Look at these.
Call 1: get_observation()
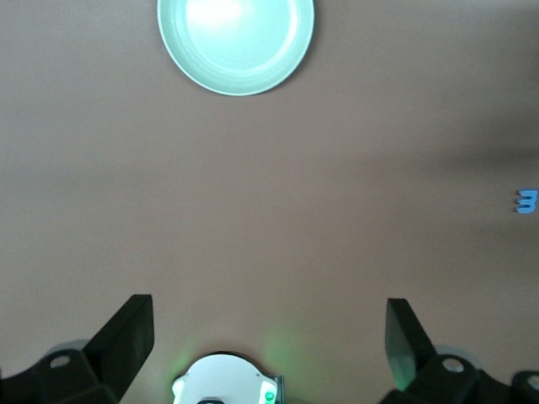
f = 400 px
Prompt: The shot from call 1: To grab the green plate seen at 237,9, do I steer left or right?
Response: Left.

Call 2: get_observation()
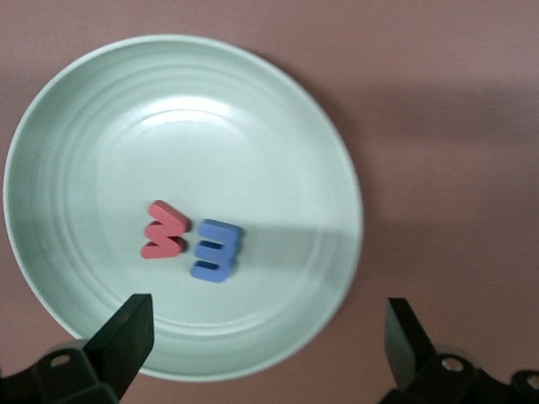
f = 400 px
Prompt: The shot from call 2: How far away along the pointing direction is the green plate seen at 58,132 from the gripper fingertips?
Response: About 6.5 cm.

